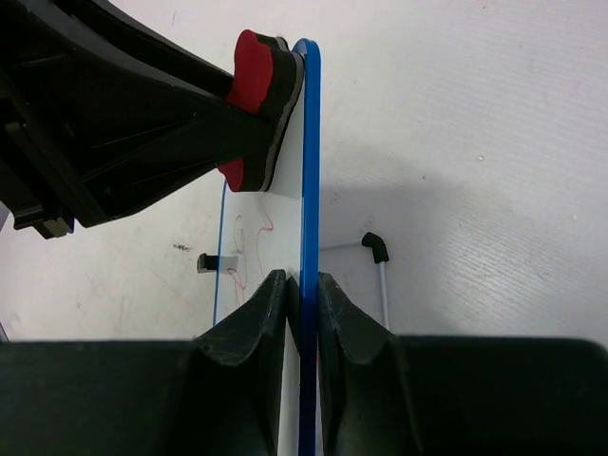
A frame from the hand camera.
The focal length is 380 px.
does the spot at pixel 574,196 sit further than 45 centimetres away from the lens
No.
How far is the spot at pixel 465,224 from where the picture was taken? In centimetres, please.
About 24.9 centimetres.
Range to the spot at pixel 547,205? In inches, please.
Depth: 8.9 inches.
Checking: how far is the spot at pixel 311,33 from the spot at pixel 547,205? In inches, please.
The distance is about 10.0 inches.
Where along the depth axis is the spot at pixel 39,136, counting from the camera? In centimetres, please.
Looks like 11.4 centimetres.
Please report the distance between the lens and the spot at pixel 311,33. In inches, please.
I'd say 13.8 inches.
